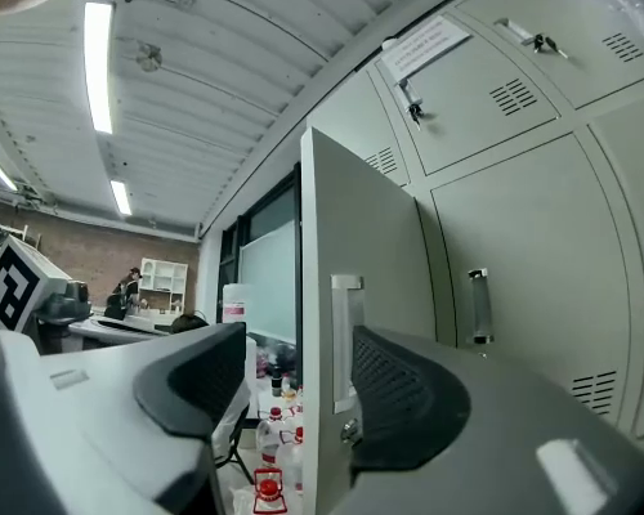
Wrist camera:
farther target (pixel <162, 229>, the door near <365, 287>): pixel <162, 229>
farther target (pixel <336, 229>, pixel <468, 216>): pixel <468, 216>
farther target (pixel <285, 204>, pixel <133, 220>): pixel <133, 220>
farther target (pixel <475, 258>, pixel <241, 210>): pixel <241, 210>
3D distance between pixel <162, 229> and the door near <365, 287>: 4.9 m
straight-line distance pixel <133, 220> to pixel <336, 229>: 5.0 m
